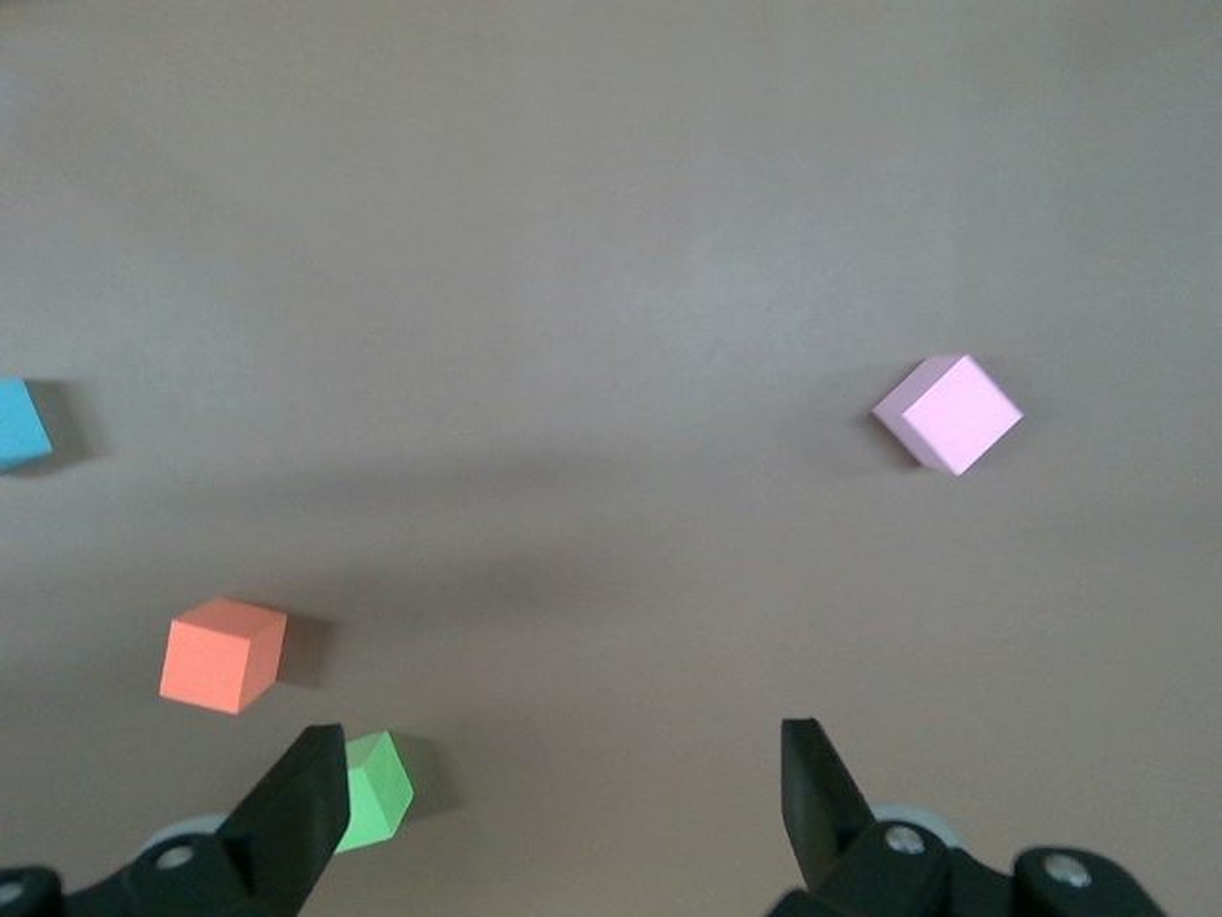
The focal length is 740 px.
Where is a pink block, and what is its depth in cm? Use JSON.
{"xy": [948, 411], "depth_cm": 50.6}
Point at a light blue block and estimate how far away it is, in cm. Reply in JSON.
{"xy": [23, 438], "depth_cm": 56.1}
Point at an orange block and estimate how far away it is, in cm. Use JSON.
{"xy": [222, 654], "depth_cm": 54.3}
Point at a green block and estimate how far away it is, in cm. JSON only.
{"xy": [379, 791], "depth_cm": 55.4}
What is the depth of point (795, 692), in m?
0.60
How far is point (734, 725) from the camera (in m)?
0.60
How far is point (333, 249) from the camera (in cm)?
56.7
